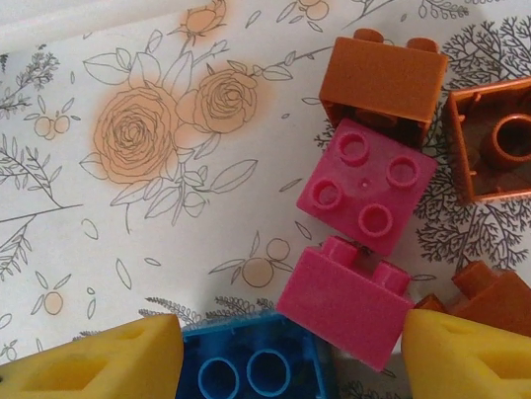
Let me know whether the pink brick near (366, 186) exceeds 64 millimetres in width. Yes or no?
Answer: no
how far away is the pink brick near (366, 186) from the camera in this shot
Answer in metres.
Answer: about 0.11 metres
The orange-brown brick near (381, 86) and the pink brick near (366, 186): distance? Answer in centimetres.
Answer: about 3 centimetres
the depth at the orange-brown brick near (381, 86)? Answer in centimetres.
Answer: about 11 centimetres
